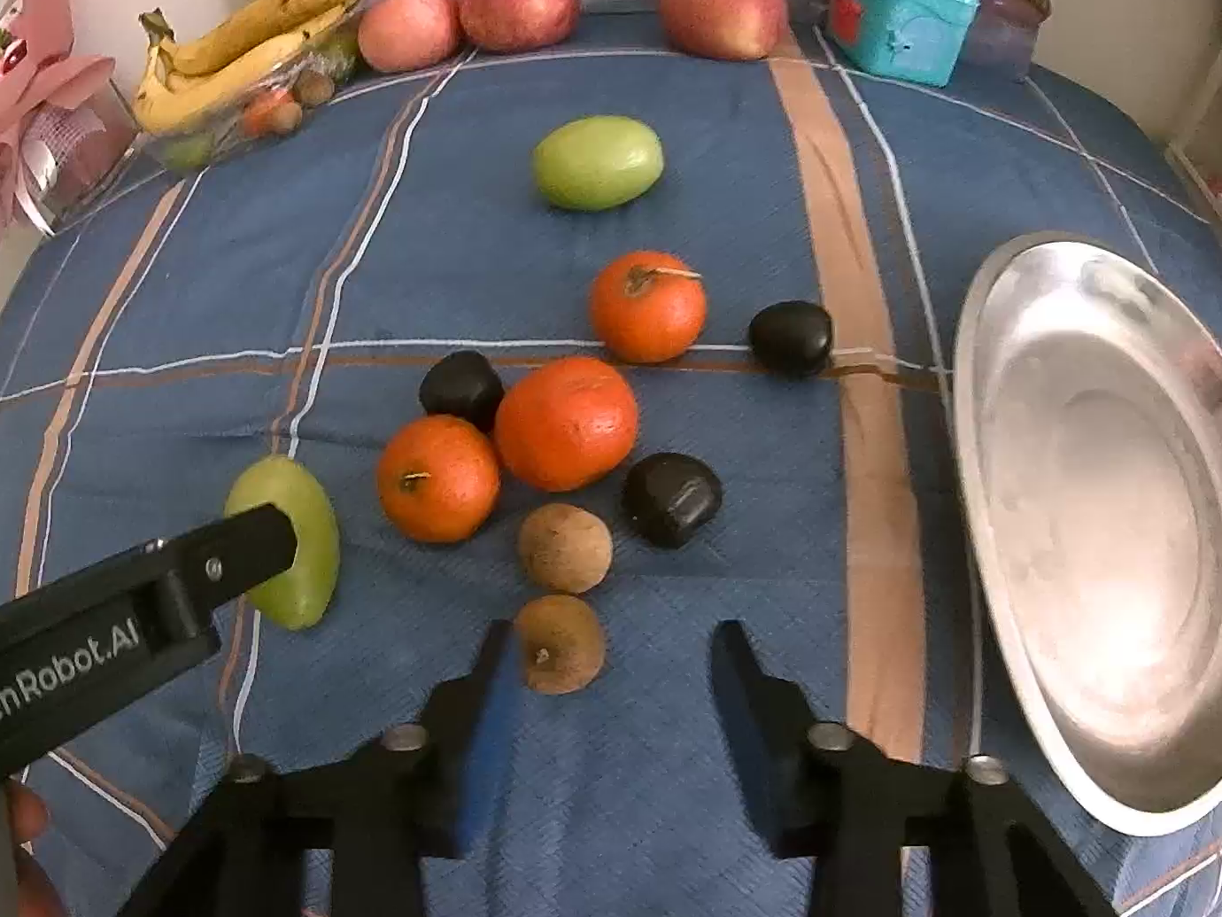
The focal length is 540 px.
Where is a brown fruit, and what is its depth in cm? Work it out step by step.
Pixel: (560, 642)
Edges: (554, 594), (570, 693)
Span in the image = √((570 − 554)² + (693 − 594)²) = 100 px
Actual span ≈ 2.6 cm
Distance = focal length × actual span / span in the image = 540 × 2.6 / 100 = 14.0 cm
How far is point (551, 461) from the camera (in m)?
0.14
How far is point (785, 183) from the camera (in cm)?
19.3
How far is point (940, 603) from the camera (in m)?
0.14
